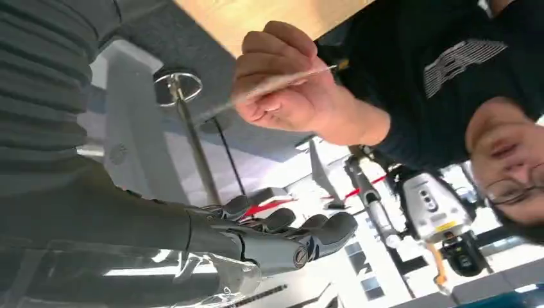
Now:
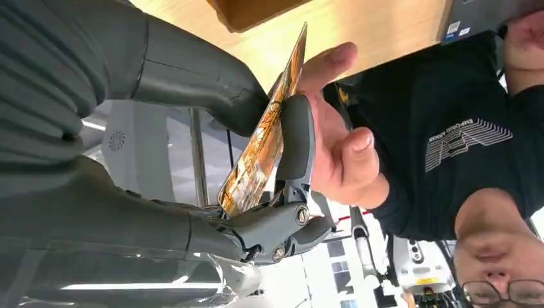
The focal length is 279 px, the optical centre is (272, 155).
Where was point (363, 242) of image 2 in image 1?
[376, 205]
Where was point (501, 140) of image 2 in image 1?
[495, 54]
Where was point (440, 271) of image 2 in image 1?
[456, 214]
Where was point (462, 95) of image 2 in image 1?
[447, 23]
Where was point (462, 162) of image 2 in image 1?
[461, 82]
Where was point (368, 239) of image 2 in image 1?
[380, 201]
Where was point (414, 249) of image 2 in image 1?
[426, 199]
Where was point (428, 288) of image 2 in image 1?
[448, 233]
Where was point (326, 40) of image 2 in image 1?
out of view
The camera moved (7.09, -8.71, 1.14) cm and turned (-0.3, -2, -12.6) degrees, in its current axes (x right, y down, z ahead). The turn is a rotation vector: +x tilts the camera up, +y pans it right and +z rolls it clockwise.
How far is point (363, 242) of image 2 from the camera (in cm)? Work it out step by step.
In image 1: (376, 205)
Lens distortion: small
With the camera's turn undone = (376, 205) rotated by (0.3, 2, 12.6) degrees = (374, 227)
Disparity in y = 227 - 242 = -15 px
Pixels from centre = 227 - 155 = 72 px
Depth = (focal length · move down - pixels from centre · move ahead) / disparity = (279 · (-8.71) - 72 · 1.14) / (-15) = (-2430.09 - 82.08) / (-15) = -2512.17 / (-15) = 167.5 cm
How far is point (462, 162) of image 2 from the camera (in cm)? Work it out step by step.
In image 1: (461, 82)
Lens distortion: small
With the camera's turn undone = (461, 82) rotated by (0.3, 2, 12.6) degrees = (488, 124)
Disparity in y = 124 - 162 = -38 px
Pixels from centre = 124 - 155 = -31 px
Depth = (focal length · move down - pixels from centre · move ahead) / disparity = (279 · (-8.71) - (-31) · 1.14) / (-38) = (-2430.09 - (-35.34)) / (-38) = -2394.75 / (-38) = 63.0 cm
